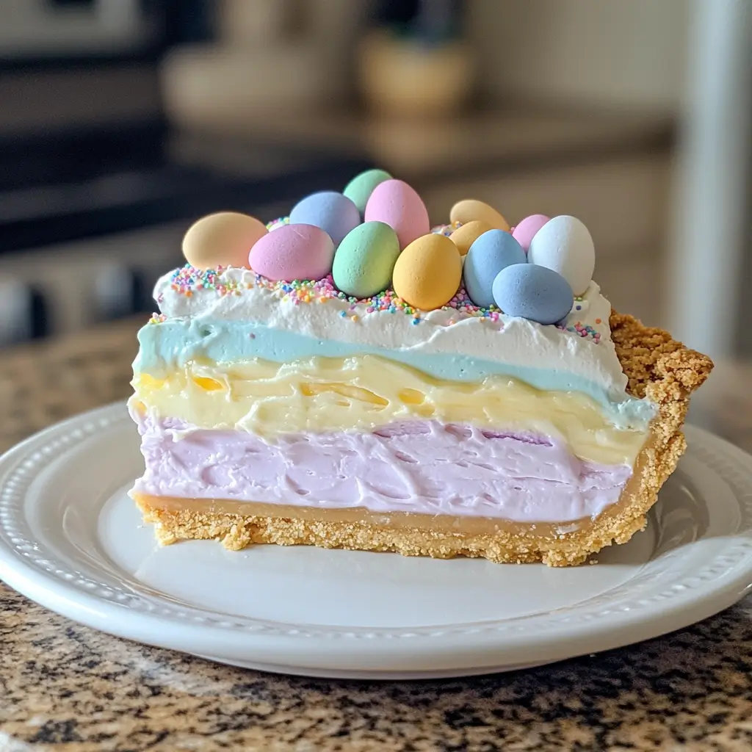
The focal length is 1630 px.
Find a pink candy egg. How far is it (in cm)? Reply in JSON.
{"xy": [293, 253], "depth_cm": 40.6}
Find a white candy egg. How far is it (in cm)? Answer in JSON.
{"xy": [565, 250], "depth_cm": 40.6}
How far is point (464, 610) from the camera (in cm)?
37.9
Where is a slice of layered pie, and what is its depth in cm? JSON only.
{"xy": [405, 387], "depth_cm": 40.2}
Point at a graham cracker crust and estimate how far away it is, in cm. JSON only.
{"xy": [503, 541], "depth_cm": 40.9}
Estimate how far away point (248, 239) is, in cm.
42.2
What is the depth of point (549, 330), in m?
0.39
